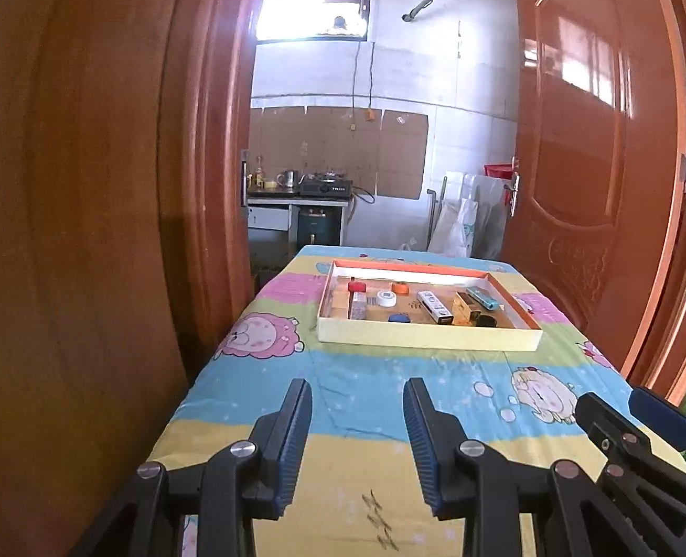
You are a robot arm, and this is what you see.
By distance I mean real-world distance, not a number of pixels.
Next, the distance between the spot at pixel x=152, y=395 and the spot at pixel x=492, y=350. Use a full sentence.
=> The distance separating the spot at pixel x=152, y=395 and the spot at pixel x=492, y=350 is roughly 39.5 cm.
Can you tell how far the spot at pixel x=378, y=184 is from the camera? Use a full sentence.
=> The spot at pixel x=378, y=184 appears at a camera distance of 228.9 cm.
Depth of the spot at pixel x=503, y=358 from the viewer? Use a full sentence.
=> The distance between the lens and the spot at pixel x=503, y=358 is 36.0 cm.
Can you tell how far the spot at pixel x=257, y=274 is from the camera? Use a full sentence.
=> The spot at pixel x=257, y=274 is at a depth of 213.9 cm.
Would you say the spot at pixel x=492, y=350 is behind the spot at pixel x=520, y=167, depth-wise, from the camera's view? (Y/N)
=> N
